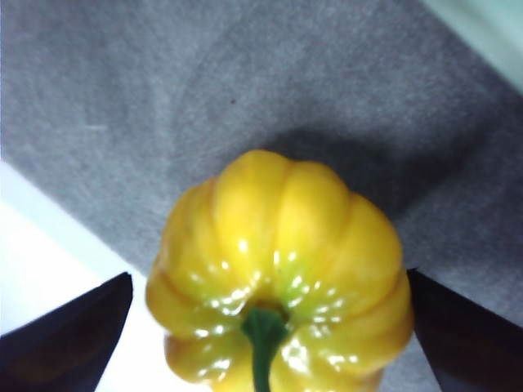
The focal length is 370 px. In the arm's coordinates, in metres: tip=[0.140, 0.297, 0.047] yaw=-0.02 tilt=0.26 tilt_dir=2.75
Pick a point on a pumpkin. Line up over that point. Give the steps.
Pumpkin: at (282, 270)
Spot straight below the gripper: (271, 283)
Gap right in the picture ~ 0.010 m
Gap up in the picture ~ 0.019 m
Picture right, in the arm's axes = (cos(yaw), sin(yaw)) = (cos(-0.02), sin(-0.02)) = (1.000, -0.020)
Picture up, in the arm's axes = (-sin(yaw), cos(yaw)) = (0.020, 1.000)
Move = gap right * picture right + gap up * picture up = 0.010 * (1.000, -0.020) + 0.019 * (0.020, 1.000) = (0.010, 0.019) m
New position = tip + move = (0.140, 0.297) + (0.010, 0.019) = (0.150, 0.316) m
Distance to move = sqrt(0.010**2 + 0.019**2) = 0.021 m
Already lined up (within 0.02 m)? 0.021 >= 0.02, so no
